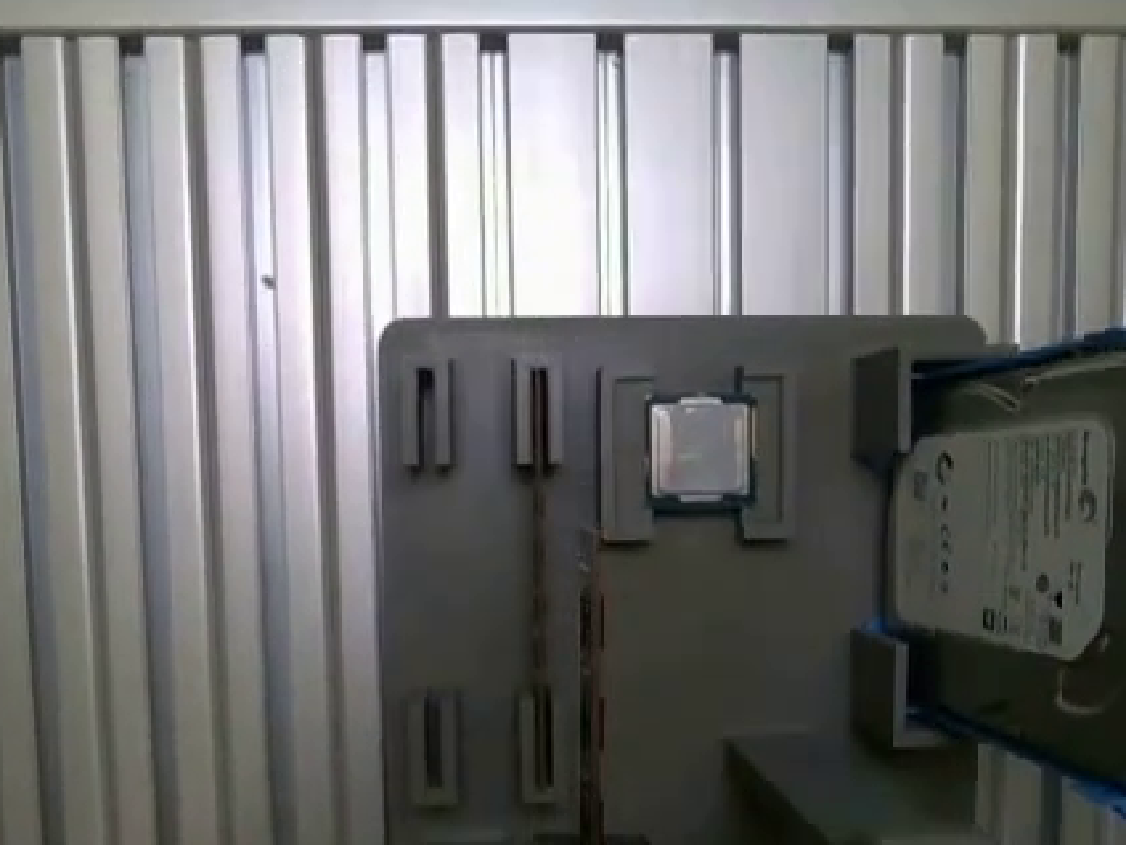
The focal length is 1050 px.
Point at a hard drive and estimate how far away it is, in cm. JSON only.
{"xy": [1042, 557], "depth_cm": 26.3}
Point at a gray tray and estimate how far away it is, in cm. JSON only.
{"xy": [724, 703], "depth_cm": 35.9}
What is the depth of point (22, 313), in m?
0.347
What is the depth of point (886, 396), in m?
0.324
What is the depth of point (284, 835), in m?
0.366
